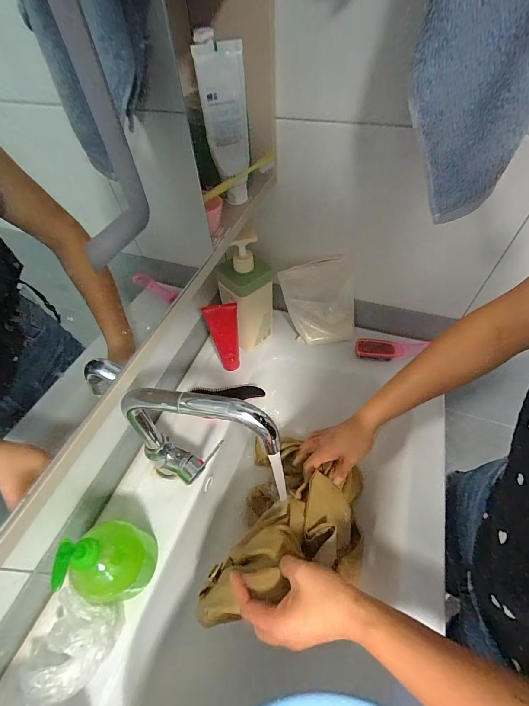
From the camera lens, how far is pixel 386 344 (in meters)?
0.624

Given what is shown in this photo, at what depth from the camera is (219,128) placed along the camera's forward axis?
1.177 ft

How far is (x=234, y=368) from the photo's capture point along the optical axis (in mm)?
627

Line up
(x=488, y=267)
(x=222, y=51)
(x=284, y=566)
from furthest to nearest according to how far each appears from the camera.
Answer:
1. (x=488, y=267)
2. (x=284, y=566)
3. (x=222, y=51)

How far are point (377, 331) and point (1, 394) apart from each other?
2.318 ft

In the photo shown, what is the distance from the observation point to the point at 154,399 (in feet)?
1.064

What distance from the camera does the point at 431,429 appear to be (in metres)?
0.519

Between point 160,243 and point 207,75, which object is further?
point 160,243

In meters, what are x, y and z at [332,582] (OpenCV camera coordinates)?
(0.070, 0.237, 0.323)

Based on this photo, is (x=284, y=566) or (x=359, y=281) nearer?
(x=284, y=566)

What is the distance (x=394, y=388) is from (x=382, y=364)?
0.196 meters

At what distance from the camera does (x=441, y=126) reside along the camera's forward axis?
315 mm

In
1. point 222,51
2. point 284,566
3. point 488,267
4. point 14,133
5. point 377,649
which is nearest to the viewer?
point 377,649

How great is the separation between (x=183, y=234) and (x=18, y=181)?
293mm

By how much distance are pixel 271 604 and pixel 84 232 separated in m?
0.617

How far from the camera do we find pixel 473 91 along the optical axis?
0.951 ft

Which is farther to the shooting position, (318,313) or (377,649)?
(318,313)

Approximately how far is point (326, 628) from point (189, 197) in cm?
69.0

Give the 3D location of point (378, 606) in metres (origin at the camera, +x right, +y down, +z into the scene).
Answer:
(0.110, 0.245, 0.302)

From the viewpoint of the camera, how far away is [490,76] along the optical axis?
0.921ft

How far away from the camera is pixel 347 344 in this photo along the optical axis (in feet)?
2.125

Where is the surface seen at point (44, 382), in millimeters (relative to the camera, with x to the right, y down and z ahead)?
(-419, 56, 597)

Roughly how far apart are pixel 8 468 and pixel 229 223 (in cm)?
44.2
